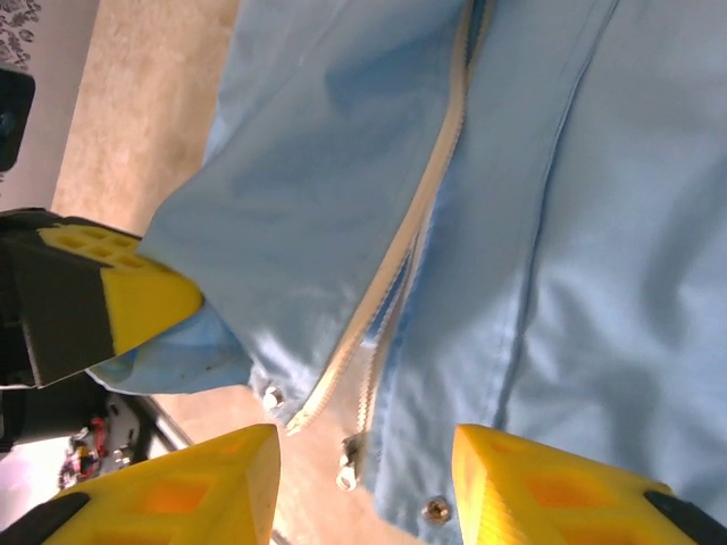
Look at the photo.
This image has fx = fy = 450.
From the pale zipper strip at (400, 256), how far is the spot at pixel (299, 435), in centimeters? 14.4 cm
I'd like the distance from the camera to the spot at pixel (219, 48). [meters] 0.350 m
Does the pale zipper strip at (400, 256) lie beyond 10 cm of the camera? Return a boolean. True
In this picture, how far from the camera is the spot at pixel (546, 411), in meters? 0.163 m
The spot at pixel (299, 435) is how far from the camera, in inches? 10.3 in
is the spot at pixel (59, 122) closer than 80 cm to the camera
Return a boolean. True
